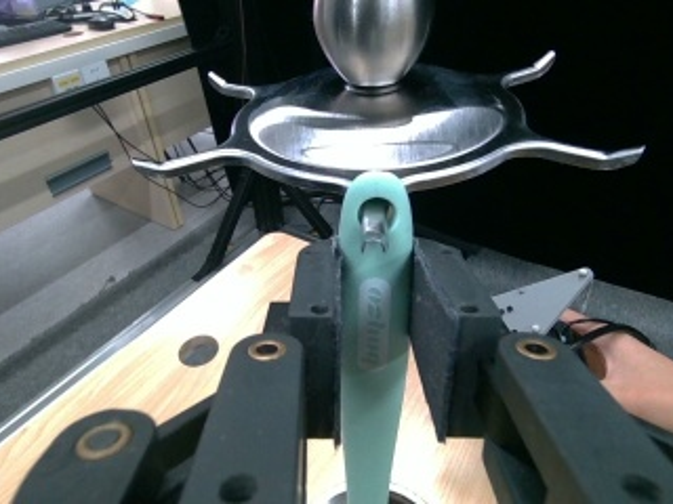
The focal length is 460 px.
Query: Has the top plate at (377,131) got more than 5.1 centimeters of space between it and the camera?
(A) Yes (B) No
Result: A
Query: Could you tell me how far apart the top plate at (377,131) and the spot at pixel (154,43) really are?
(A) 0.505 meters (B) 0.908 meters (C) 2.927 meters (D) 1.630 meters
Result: D
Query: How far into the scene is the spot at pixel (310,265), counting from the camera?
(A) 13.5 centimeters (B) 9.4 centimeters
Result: B
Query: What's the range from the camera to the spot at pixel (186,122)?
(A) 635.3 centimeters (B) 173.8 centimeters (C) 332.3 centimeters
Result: B
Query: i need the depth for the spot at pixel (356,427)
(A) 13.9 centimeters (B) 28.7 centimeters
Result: A
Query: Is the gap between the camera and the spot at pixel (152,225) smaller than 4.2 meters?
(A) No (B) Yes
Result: B
